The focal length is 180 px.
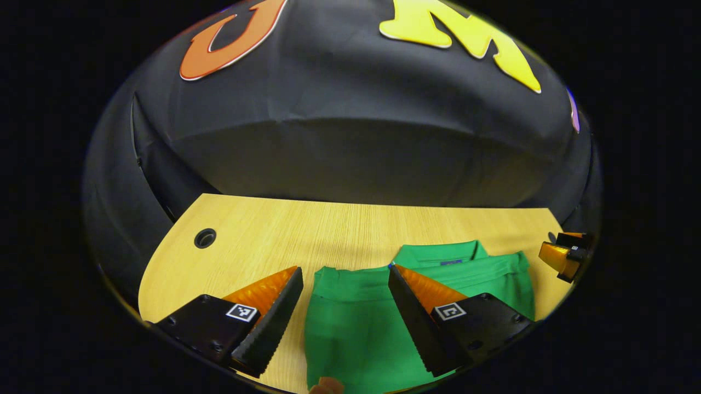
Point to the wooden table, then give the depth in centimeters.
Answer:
[263,241], 25.5 centimeters

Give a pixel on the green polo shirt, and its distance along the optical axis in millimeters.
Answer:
(355, 328), 143 millimeters

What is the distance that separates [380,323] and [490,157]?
33.9cm

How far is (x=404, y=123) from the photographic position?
0.218m

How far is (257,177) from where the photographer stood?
1.007 feet

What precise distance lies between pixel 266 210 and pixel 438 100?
36.6cm

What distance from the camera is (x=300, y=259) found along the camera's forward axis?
231 mm

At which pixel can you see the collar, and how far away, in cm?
(438,254), 22.4 cm

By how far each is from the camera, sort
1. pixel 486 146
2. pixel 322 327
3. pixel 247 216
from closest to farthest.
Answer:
pixel 322 327 < pixel 486 146 < pixel 247 216

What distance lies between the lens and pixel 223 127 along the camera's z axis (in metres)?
0.228

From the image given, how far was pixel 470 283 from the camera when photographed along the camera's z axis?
0.172 m

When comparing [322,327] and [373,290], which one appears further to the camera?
[373,290]

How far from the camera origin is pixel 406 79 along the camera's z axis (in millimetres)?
174

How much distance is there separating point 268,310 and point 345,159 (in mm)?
247

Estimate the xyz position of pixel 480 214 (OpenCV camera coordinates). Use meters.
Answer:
(0.279, 0.034, 0.295)

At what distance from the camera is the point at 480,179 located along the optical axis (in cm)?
26.5

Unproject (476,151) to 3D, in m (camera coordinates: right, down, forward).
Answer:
(0.217, -0.094, 0.228)

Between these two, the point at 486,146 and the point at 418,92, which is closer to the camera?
the point at 418,92

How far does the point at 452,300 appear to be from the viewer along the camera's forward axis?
0.248 feet

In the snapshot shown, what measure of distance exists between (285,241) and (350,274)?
11.9 centimetres
